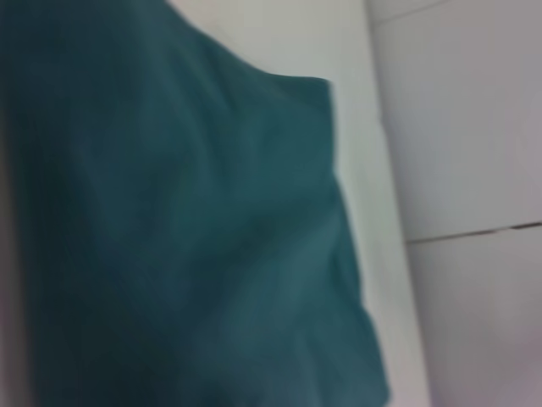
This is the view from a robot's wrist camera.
Q: If I'm looking through this camera, how far away is pixel (95, 143)? In centimeters, please. Leave out the unit.
A: 18.1
Q: How much extra distance from the camera does pixel (428, 191) have compared with pixel (317, 268)? In centimeters, please. Leave out the unit.
A: 51.9
Q: Estimate the camera's range to pixel (237, 41). In centimeters, please. Leave out the unit.
A: 37.4
Q: What's the range from the camera to pixel (489, 167)? In centimeters, please. Leave out the unit.
A: 77.7
